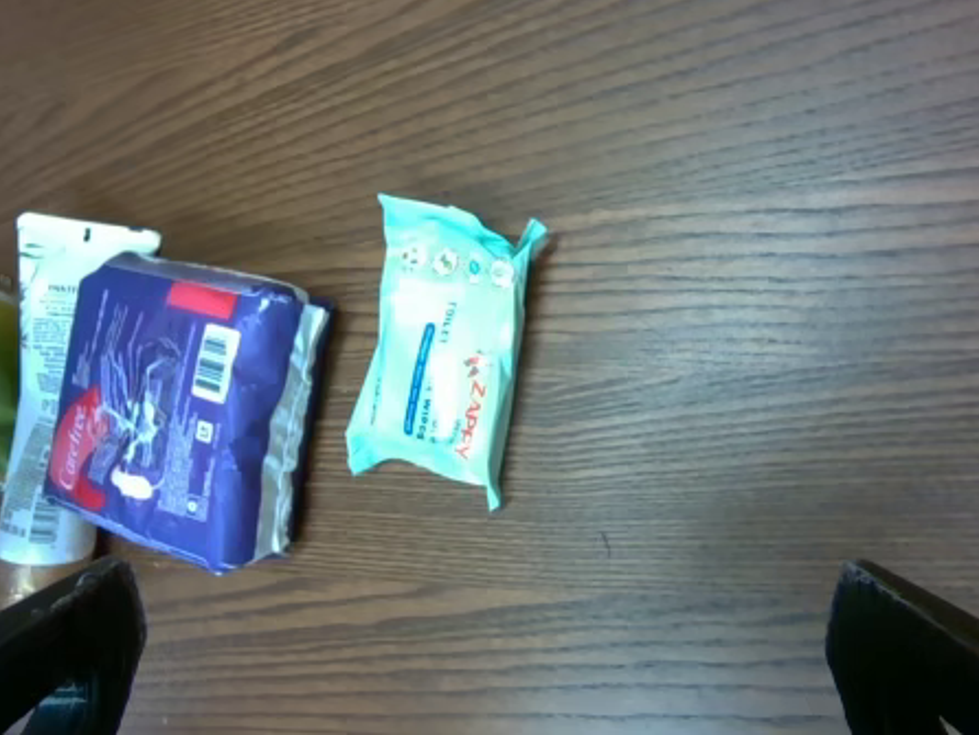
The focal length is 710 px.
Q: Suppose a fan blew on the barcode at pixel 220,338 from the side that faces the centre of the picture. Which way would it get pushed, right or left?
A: left
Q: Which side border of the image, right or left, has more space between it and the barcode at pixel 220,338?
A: right
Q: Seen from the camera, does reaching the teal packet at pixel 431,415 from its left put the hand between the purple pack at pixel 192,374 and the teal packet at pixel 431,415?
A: yes
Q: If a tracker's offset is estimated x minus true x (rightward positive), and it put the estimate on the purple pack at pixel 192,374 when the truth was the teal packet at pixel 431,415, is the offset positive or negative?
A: negative
